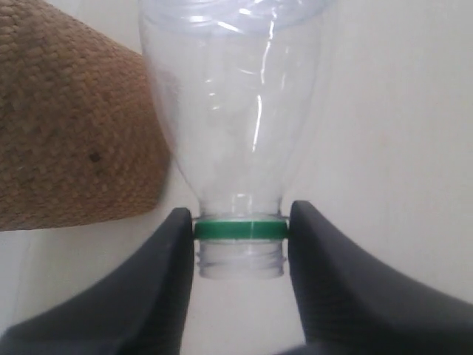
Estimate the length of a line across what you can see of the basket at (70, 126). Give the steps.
Real size: about 18.0 cm
Edges: (84, 24), (84, 224)
Size in pixels = 224 - 24 = 200 px
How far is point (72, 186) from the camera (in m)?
0.30
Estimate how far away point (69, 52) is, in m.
0.27
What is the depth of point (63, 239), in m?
0.45
